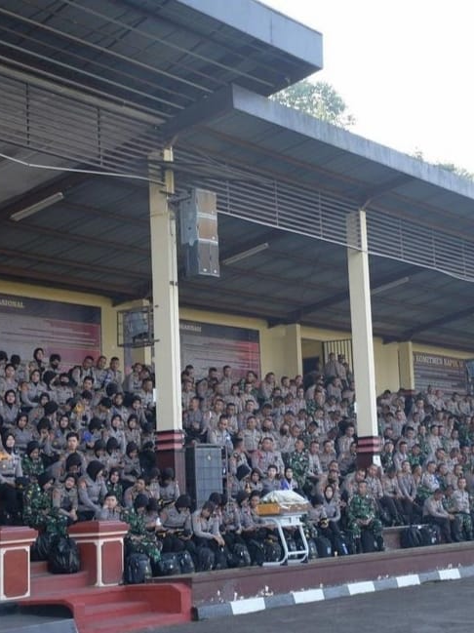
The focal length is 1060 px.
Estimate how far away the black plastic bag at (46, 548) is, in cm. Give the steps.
Edge pixels: (48, 532), (38, 561)
Real size: about 30.1 cm
Apparent size = sqrt((48 - 38)^2 + (561 - 532)^2) = 31 px
Depth = focal length * real size / apparent size = 1060 * 30.1 / 31 = 1029.2 cm
